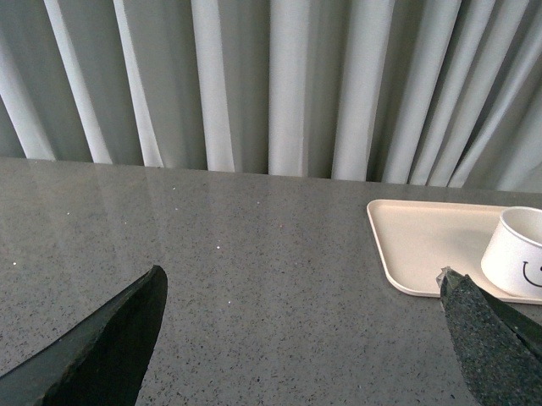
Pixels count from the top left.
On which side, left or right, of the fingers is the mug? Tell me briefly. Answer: Right, no doubt.
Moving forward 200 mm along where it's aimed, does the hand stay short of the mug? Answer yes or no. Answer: yes
